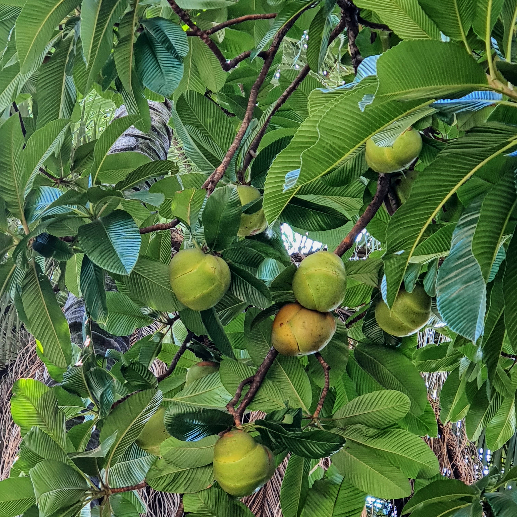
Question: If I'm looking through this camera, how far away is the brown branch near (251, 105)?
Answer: That's 1.71 m.

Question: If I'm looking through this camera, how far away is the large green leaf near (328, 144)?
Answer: That's 1.20 m.

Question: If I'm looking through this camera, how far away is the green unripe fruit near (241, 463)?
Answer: That's 1.46 m.

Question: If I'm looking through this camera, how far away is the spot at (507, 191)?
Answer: That's 1.36 m.

